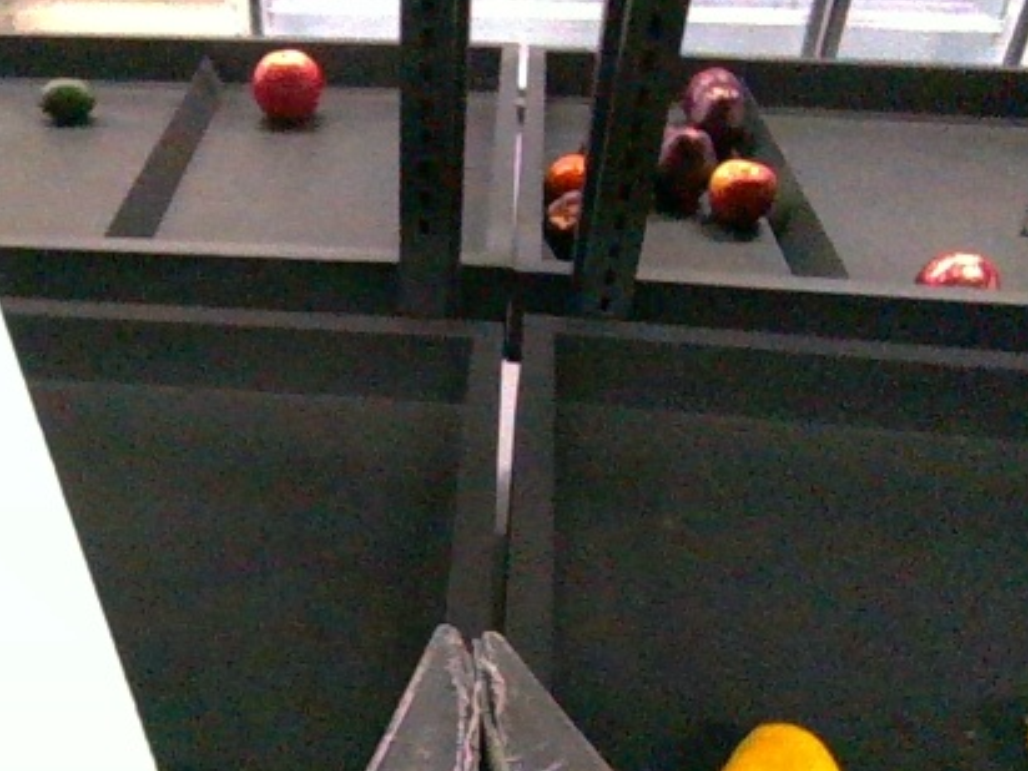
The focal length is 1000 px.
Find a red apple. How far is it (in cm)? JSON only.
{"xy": [288, 81], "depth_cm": 130.7}
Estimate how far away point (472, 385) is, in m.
0.776
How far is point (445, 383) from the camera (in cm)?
83.5
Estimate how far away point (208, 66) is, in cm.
141.4
